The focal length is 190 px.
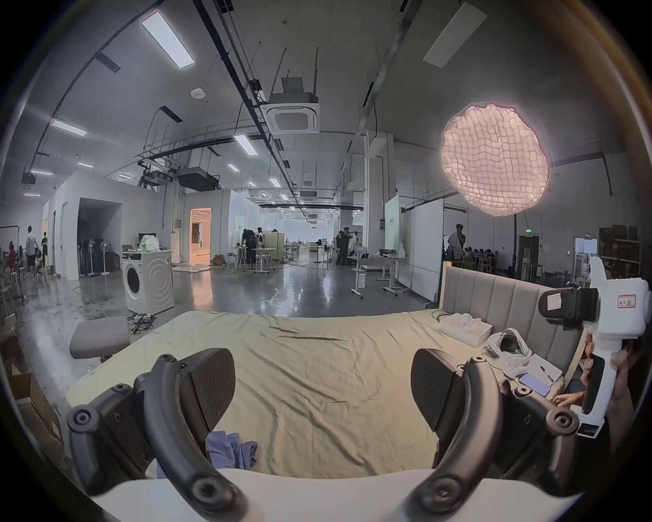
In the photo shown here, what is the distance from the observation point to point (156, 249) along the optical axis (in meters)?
1.946

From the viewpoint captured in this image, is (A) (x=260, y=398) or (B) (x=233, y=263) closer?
(A) (x=260, y=398)

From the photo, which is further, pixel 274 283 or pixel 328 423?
pixel 274 283

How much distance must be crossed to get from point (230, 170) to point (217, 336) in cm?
808.8

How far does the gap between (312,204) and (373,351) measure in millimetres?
7535

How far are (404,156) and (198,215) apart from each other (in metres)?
8.532

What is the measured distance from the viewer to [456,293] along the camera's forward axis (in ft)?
3.922

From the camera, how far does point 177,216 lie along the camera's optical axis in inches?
234.25

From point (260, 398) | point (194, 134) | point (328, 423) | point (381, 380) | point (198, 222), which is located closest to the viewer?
point (328, 423)

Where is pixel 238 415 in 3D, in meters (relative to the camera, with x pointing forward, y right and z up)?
(0.406, -0.254, -0.446)

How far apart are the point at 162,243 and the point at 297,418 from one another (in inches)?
316.24

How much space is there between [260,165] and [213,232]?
3.280 metres

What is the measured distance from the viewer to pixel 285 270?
6.228 meters

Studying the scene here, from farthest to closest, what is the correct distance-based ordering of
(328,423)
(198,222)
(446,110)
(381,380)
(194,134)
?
(198,222)
(194,134)
(446,110)
(381,380)
(328,423)

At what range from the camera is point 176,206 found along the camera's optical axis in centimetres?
578.1

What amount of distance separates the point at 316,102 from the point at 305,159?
5.151 meters

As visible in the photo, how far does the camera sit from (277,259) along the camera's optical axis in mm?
7026

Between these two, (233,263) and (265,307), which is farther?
(233,263)

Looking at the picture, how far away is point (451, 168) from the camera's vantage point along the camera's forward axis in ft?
3.798

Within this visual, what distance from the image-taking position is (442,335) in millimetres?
933

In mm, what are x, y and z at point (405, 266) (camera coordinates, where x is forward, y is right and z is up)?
(4209, 1839, -116)

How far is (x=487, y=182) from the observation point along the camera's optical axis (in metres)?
0.979

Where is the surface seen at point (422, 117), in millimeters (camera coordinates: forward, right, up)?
(4460, 3020, 4534)
